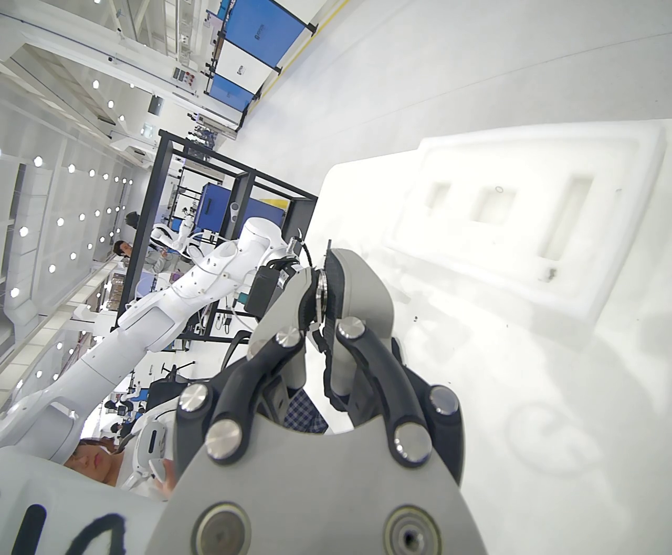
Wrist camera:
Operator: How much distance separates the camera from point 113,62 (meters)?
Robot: 3.171 m
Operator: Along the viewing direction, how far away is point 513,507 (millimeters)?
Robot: 256 mm
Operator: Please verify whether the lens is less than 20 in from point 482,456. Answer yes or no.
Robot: Yes
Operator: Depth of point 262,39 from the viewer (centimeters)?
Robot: 347.9 cm
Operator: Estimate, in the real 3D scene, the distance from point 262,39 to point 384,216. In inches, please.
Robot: 176.3 in
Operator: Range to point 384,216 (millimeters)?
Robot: 536 mm
